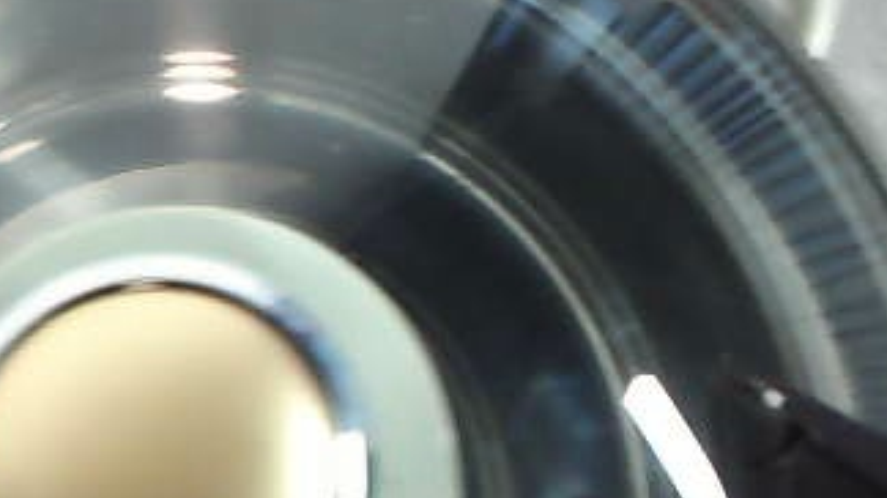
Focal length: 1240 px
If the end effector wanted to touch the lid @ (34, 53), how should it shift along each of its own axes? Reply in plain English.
Estimate: 47 mm left, 11 mm up and 102 mm forward.

